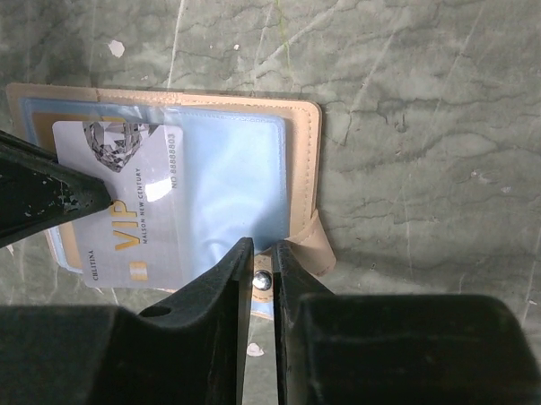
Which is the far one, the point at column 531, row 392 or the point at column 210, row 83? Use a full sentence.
Depth comparison of the point at column 531, row 392 and the point at column 210, row 83: the farther is the point at column 210, row 83.
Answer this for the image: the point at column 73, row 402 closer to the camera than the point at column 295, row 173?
Yep.
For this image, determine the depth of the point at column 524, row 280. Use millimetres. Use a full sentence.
In camera coordinates, the point at column 524, row 280 has a depth of 127 mm.
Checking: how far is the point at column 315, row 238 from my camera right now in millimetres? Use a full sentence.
The camera's distance to the point at column 315, row 238 comes out to 144 mm.
